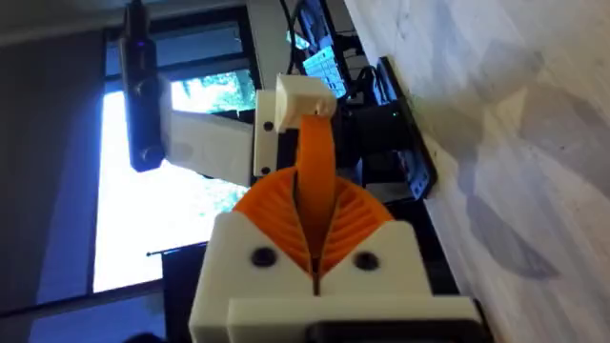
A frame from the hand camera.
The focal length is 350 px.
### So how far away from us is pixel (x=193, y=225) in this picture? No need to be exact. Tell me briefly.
That's 246 centimetres.

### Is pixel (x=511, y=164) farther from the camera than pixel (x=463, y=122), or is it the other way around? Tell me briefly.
That's pixel (x=463, y=122).

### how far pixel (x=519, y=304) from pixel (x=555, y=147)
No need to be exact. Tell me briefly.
roughly 15 centimetres

